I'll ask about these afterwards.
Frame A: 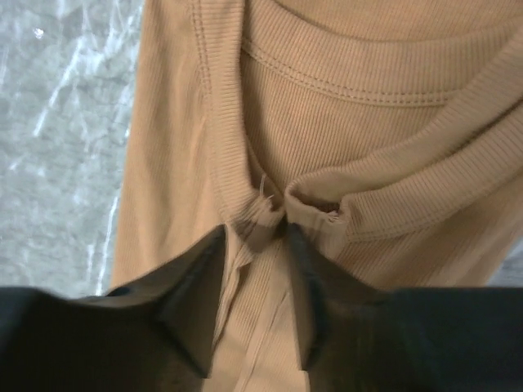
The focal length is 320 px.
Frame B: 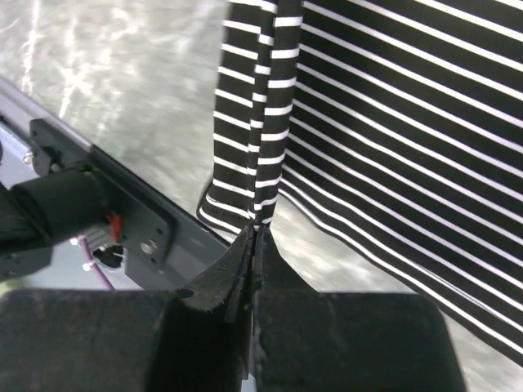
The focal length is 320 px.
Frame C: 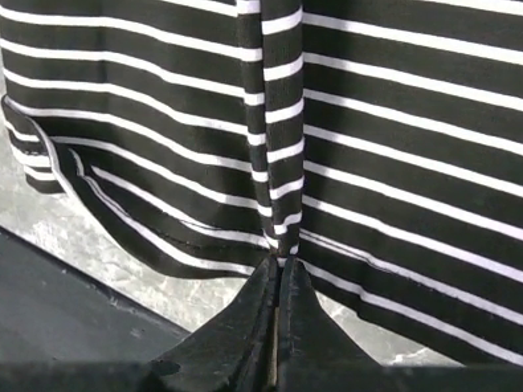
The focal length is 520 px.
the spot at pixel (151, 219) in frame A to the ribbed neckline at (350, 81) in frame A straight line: 130 mm
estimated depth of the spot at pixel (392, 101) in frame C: 125 mm
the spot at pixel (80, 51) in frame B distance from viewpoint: 268 mm
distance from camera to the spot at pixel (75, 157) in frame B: 311 mm
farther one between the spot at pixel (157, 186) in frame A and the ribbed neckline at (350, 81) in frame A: The spot at pixel (157, 186) in frame A
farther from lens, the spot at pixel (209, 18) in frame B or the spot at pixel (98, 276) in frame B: The spot at pixel (98, 276) in frame B
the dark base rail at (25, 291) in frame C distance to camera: 280 mm
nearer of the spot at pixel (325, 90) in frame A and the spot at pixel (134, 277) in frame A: The spot at pixel (325, 90) in frame A
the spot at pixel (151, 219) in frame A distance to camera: 186 mm
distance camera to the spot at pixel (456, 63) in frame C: 114 mm
